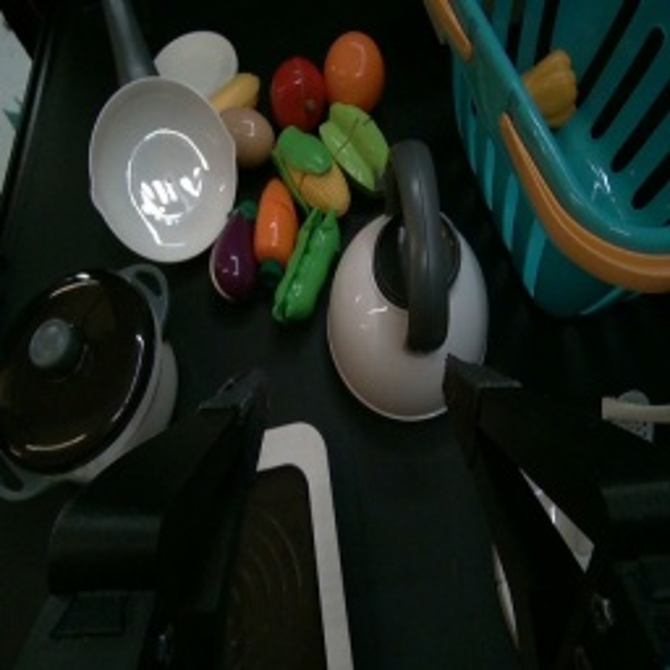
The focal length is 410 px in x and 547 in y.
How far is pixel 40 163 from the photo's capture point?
16.69 inches

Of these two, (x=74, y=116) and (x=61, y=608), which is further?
(x=74, y=116)

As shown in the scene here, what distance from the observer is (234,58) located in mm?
435

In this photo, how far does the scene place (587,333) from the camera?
0.306 meters

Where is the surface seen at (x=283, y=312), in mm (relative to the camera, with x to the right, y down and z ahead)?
(-38, -13, 317)

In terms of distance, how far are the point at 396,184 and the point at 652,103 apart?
231 mm

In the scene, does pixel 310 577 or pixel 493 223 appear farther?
pixel 493 223

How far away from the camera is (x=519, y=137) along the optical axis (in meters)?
0.235

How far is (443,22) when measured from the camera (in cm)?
27.7

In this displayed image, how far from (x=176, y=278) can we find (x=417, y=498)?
240 mm

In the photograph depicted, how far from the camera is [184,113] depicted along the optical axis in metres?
0.359

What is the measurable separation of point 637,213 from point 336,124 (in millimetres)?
259

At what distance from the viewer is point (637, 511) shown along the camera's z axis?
2.78 inches

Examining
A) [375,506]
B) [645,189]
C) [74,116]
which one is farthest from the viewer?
[74,116]

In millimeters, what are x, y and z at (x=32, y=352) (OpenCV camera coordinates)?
(-179, 7, 241)

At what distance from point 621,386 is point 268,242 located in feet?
0.891

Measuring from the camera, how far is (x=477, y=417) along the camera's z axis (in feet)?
0.397

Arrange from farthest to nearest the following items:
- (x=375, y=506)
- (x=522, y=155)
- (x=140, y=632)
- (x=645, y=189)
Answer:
1. (x=645, y=189)
2. (x=375, y=506)
3. (x=522, y=155)
4. (x=140, y=632)

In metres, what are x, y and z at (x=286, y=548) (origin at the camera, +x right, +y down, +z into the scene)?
(-0.028, 0.095, 0.245)

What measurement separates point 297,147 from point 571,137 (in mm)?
253

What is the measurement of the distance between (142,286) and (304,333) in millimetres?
121

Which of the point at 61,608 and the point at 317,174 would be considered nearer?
the point at 61,608

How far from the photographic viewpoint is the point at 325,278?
13.40 inches
